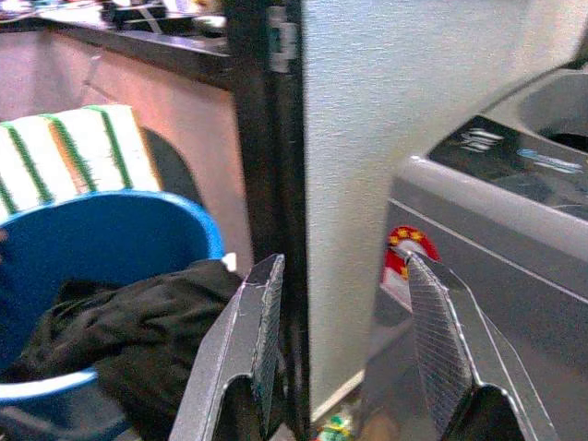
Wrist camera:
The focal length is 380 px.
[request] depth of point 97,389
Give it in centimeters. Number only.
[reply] 30.3
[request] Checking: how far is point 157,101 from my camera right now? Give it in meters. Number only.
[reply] 0.934
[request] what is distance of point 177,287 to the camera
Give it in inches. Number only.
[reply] 14.3
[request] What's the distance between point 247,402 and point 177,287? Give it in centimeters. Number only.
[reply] 31.5
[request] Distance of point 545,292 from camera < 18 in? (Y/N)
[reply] Y.
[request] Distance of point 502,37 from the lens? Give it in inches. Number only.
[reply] 28.9
